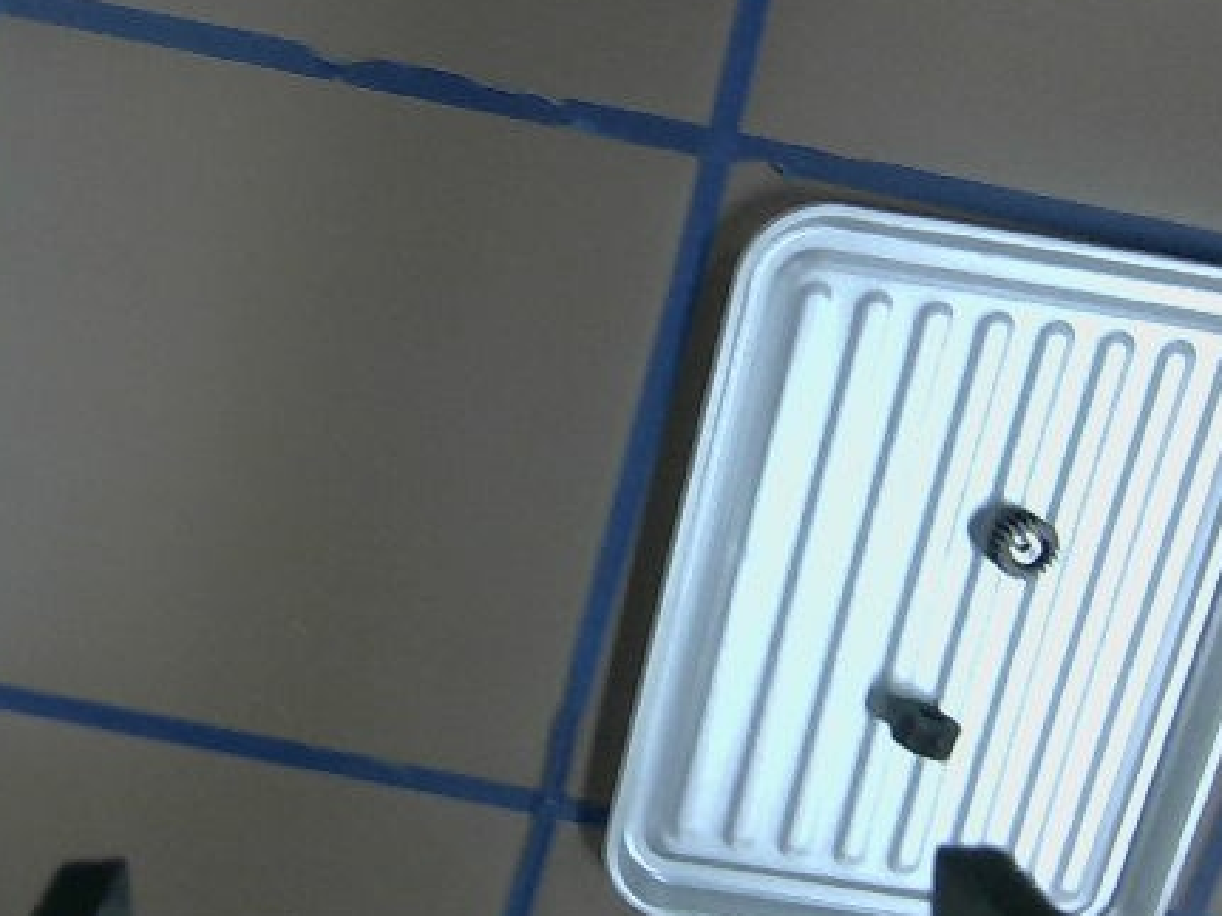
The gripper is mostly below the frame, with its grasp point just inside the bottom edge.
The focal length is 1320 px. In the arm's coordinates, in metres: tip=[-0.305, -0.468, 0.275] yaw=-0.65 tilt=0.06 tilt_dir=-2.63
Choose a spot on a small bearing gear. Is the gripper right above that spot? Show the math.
Small bearing gear: at (1022, 540)
Spot straight below the gripper: (483, 439)
Gap right in the image ≈ 0.177 m
Gap up in the image ≈ -0.035 m
Image right, in the arm's axes = (cos(yaw), sin(yaw)) = (cos(-0.65), sin(-0.65)) = (0.796, -0.605)
Image up, in the arm's axes = (-sin(yaw), cos(yaw)) = (0.605, 0.796)
Move = gap right × image right + gap up × image up = 0.177 × (0.796, -0.605) + (-0.035) × (0.605, 0.796) = (0.120, -0.135) m
New position = tip + move = (-0.305, -0.468) + (0.120, -0.135) = (-0.185, -0.603) m
Length of the move = √(0.120² + (-0.135)²) = 0.181 m
Lined up (within 0.02 m)? 0.181 ≥ 0.02, so no
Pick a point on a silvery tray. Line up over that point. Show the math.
Silvery tray: at (761, 670)
Spot straight below the gripper: (483, 439)
Gap right in the image ≈ 0.095 m
Gap up in the image ≈ -0.084 m
Image right, in the arm's axes = (cos(yaw), sin(yaw)) = (cos(-0.65), sin(-0.65)) = (0.796, -0.605)
Image up, in the arm's axes = (-sin(yaw), cos(yaw)) = (0.605, 0.796)
Move = gap right × image right + gap up × image up = 0.095 × (0.796, -0.605) + (-0.084) × (0.605, 0.796) = (0.025, -0.124) m
New position = tip + move = (-0.305, -0.468) + (0.025, -0.124) = (-0.280, -0.592) m
Length of the move = √(0.025² + (-0.124)²) = 0.126 m
Lined up before moving (within 0.02 m)? 0.126 ≥ 0.02, so no
